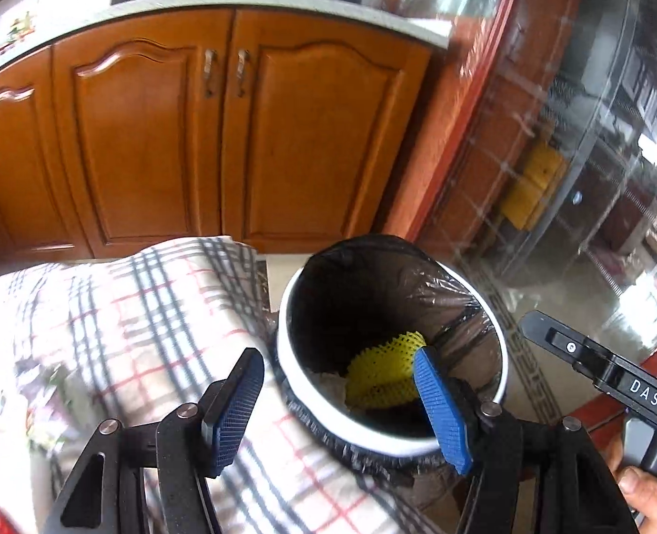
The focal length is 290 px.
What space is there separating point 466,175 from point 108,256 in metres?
1.026

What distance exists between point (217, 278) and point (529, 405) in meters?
0.987

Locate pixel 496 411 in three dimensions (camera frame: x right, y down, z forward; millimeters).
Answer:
(49, 42, 68)

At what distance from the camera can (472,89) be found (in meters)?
0.501

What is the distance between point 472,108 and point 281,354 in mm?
614

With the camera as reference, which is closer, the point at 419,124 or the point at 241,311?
the point at 241,311

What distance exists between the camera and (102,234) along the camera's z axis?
0.680m

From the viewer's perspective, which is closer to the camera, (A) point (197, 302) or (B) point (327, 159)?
(A) point (197, 302)

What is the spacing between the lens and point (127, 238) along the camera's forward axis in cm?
71.9

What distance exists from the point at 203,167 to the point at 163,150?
0.112 meters

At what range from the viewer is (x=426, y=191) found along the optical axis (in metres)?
0.705

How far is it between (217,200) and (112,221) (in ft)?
1.088

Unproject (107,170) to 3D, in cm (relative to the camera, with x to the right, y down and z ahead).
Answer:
(-56.0, -24.7, 55.9)

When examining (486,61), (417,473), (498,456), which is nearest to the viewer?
(498,456)

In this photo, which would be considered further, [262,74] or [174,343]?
[262,74]

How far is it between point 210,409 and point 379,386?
25.0 centimetres

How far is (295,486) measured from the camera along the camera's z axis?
14.2 cm

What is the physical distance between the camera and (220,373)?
7.45 inches

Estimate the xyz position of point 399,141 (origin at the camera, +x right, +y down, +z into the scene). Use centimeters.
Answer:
(18.1, -32.6, 70.0)

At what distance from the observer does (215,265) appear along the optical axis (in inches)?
10.97

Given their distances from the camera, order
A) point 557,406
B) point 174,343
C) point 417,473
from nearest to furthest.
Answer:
point 417,473, point 174,343, point 557,406

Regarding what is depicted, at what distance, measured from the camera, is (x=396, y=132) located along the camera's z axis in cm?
67.8

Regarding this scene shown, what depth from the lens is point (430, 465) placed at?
0.538 ft
